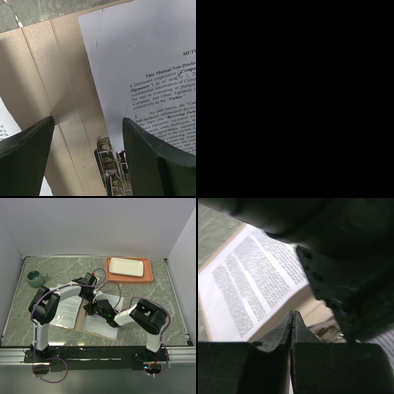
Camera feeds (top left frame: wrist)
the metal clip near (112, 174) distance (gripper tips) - 6.7 centimeters.
